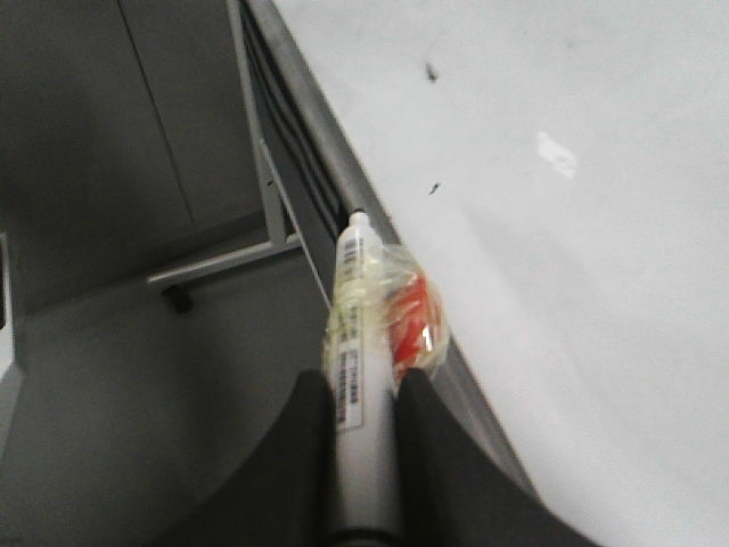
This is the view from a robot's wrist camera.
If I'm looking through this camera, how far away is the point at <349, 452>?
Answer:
about 9.3 cm
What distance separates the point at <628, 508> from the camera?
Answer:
about 19.5 cm
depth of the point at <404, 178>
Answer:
about 29.6 cm
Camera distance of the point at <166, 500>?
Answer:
about 104.7 cm
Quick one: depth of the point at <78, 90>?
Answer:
about 89.2 cm
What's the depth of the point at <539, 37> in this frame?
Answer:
about 25.3 cm
